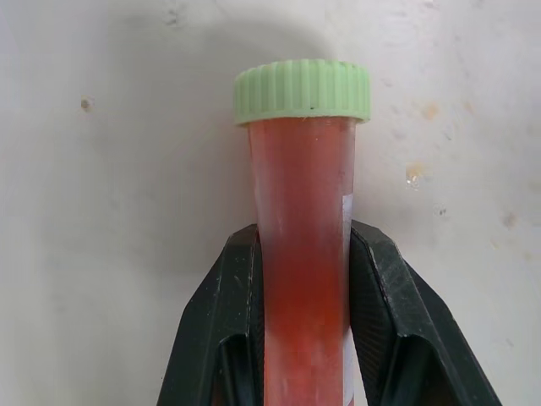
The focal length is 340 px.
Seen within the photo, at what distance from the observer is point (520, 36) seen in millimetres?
97

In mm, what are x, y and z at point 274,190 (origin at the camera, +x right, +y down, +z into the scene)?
(1, -4, 77)

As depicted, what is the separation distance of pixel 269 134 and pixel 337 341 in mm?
53

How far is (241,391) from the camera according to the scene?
0.064 meters

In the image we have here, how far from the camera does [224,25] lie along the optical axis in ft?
0.311

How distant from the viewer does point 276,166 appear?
0.247 ft

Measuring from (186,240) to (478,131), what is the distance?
9.7 cm

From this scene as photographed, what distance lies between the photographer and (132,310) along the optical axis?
112mm

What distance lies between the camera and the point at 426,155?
0.335 ft

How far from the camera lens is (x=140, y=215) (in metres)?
0.106

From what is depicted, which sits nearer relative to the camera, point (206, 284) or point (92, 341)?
point (206, 284)

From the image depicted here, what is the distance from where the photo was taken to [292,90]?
6.9cm

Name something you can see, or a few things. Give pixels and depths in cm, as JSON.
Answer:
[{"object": "green cap", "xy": [303, 90], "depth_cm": 6.9}]

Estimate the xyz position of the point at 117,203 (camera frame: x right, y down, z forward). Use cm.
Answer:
(-4.9, -0.1, 10.6)

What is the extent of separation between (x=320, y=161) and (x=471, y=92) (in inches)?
2.41

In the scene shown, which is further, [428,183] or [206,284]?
[428,183]

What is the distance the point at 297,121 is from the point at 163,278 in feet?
0.230
